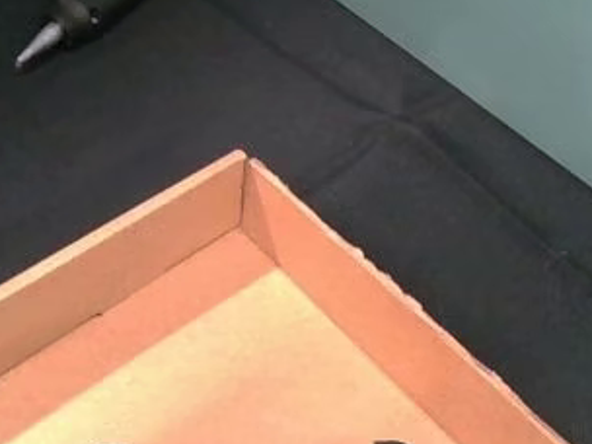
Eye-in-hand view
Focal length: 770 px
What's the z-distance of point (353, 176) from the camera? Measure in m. 0.327
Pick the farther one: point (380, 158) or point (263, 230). point (380, 158)
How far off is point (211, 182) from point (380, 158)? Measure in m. 0.094
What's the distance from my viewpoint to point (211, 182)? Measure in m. 0.268
